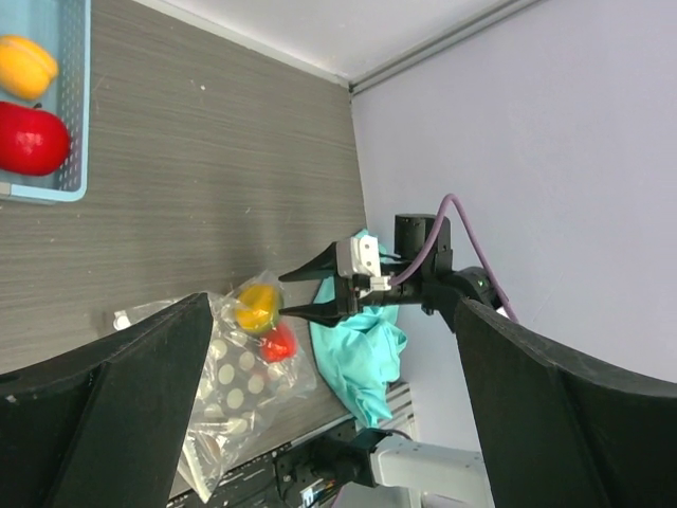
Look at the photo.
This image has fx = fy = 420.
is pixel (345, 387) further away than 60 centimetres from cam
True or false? True.
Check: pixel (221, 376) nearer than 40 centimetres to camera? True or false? False.
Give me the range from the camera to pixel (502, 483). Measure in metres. 0.106 metres.
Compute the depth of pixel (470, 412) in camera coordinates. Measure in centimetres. 88.4 centimetres.
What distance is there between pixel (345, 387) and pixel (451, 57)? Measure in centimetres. 70.6 centimetres.
